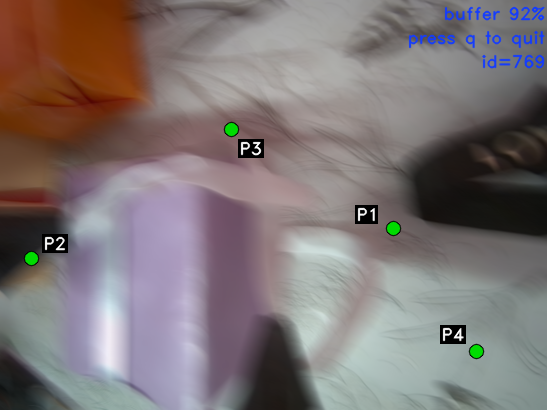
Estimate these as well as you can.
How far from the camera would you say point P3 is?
~20.0 centimeters
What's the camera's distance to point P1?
~15.3 centimeters
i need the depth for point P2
~14.8 centimeters
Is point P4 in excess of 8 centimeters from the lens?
yes
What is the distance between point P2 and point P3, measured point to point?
~15.9 centimeters
